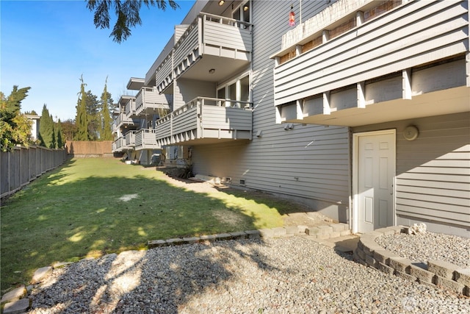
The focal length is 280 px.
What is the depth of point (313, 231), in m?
6.676
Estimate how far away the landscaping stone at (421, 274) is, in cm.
365.8
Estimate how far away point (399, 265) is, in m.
3.969
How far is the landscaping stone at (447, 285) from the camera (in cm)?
337.9
